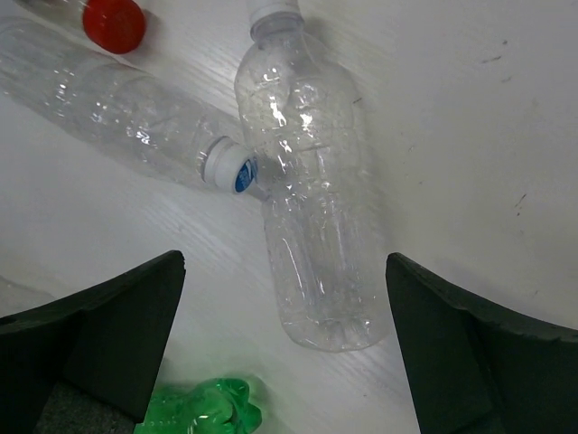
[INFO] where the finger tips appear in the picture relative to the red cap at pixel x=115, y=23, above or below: below
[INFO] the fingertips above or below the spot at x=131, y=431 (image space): above
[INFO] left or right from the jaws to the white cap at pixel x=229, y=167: left
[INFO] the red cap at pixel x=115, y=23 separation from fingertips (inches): 8.5
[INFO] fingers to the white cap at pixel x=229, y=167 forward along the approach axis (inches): 3.0
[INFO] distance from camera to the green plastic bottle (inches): 9.3
